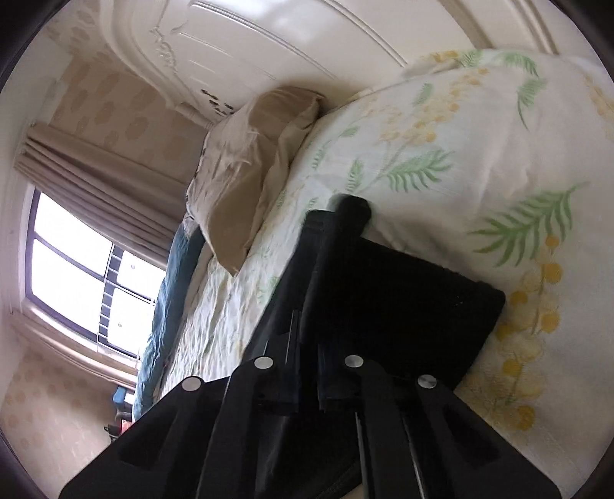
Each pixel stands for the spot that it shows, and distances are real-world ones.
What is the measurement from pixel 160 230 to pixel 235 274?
4.422 ft

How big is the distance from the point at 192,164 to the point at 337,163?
1.45 meters

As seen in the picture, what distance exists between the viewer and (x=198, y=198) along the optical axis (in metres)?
0.51

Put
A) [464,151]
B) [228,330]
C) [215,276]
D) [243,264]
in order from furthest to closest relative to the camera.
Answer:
[215,276]
[243,264]
[228,330]
[464,151]

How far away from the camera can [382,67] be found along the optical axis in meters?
0.23

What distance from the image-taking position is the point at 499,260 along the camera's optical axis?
3.05 inches

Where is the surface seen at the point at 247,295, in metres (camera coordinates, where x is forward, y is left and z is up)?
(0.301, 0.081, -0.049)

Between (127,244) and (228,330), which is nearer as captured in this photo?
(228,330)

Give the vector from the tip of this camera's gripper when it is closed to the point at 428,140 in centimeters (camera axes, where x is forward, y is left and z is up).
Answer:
(1.1, -8.5, 12.2)

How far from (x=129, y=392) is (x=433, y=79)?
274.6 centimetres

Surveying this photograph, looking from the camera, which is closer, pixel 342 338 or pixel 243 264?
pixel 342 338

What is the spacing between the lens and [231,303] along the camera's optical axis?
348mm

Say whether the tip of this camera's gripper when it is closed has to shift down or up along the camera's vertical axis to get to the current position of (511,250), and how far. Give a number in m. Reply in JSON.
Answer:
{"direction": "up", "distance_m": 0.040}

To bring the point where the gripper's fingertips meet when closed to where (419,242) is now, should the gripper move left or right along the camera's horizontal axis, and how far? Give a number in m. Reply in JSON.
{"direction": "right", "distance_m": 0.059}

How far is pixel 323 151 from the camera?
0.30 metres

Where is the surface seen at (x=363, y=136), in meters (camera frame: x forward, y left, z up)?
(0.228, -0.059, 0.132)

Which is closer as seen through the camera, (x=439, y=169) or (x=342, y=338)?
(x=342, y=338)

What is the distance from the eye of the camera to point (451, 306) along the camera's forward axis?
0.09 m

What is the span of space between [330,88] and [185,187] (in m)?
1.40

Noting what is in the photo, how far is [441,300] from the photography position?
90 millimetres

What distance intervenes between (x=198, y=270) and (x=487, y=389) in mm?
817

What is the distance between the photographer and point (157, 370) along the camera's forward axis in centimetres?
80.5

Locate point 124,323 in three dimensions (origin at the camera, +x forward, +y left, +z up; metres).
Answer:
(1.607, 1.692, -0.593)

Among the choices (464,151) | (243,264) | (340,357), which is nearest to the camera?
(340,357)

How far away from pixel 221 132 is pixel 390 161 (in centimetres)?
60.2

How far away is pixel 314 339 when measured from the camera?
0.09 m

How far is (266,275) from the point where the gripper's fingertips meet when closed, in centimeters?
15.6
